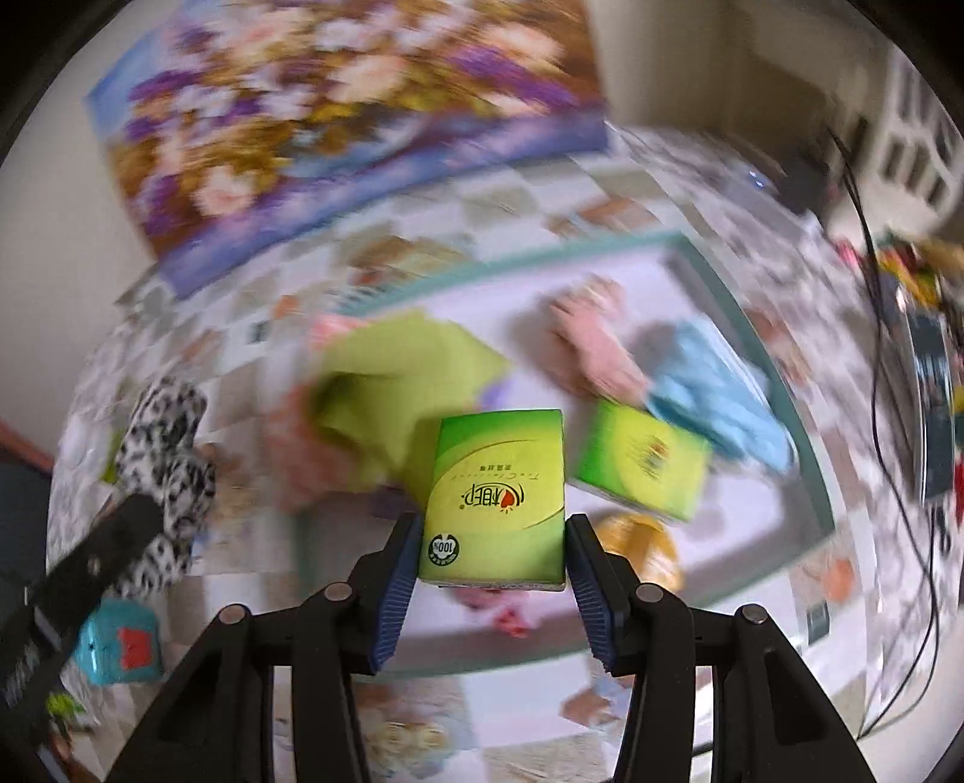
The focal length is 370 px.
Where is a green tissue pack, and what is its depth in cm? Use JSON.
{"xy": [497, 501], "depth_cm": 11.8}
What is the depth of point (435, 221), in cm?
31.0
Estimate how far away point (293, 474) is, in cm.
17.0
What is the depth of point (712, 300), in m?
0.218
